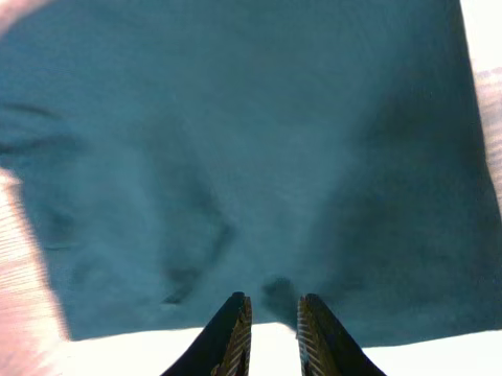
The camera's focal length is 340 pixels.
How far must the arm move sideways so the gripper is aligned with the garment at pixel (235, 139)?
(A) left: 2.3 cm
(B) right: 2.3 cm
A
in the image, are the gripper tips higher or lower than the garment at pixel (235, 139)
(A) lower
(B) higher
A
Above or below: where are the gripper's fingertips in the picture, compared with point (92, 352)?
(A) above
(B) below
A
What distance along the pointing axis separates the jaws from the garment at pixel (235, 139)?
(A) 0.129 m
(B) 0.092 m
A
